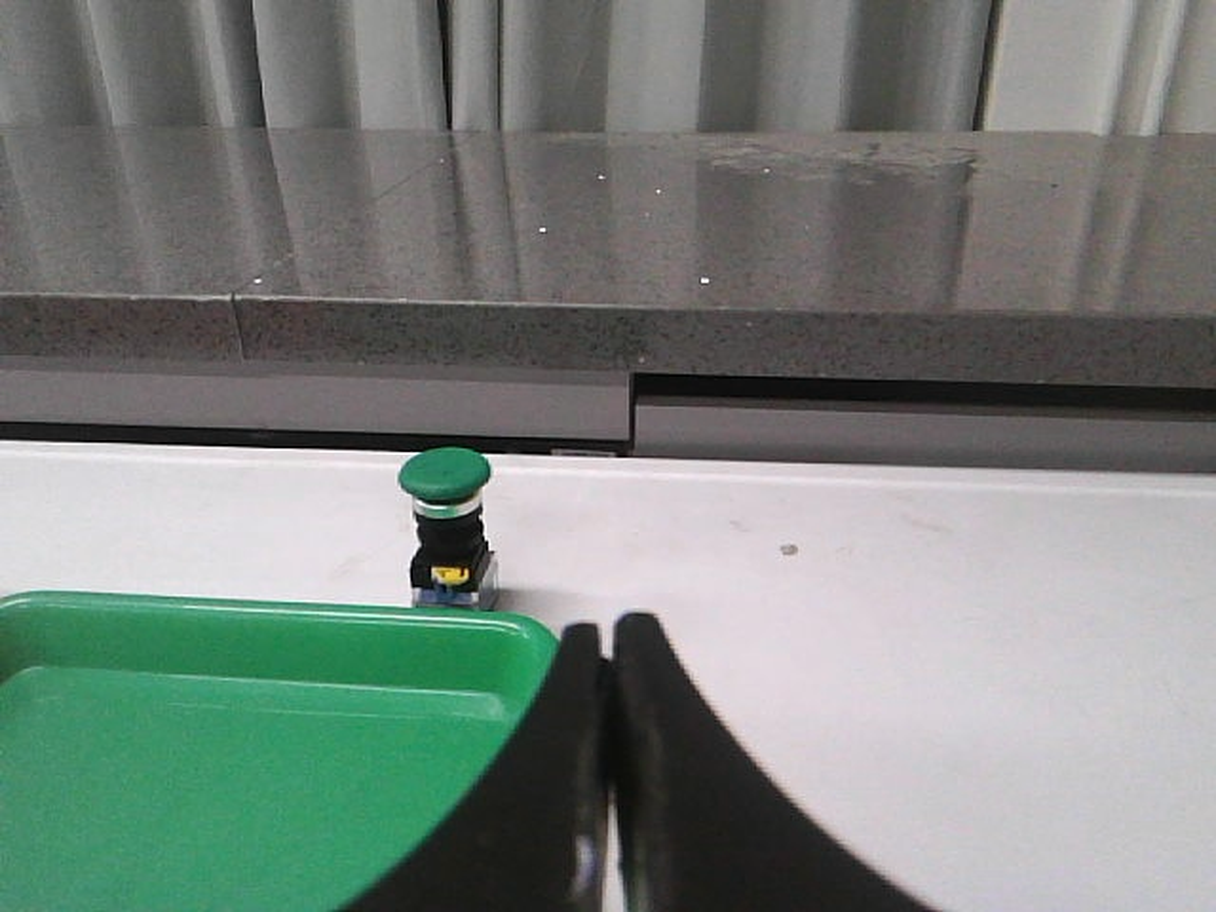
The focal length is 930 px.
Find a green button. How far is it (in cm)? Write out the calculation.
Position in the image: (449, 529)
Opposite edges: (444, 449), (444, 605)
Size in pixels = 605 - 449 = 156 px
Actual size ≈ 6.6 cm
Distance from the camera = focal length * actual size / size in pixels = 930 * 6.6 / 156 = 39.3 cm
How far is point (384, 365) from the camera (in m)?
0.538
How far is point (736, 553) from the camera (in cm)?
46.9
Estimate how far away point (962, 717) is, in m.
0.368
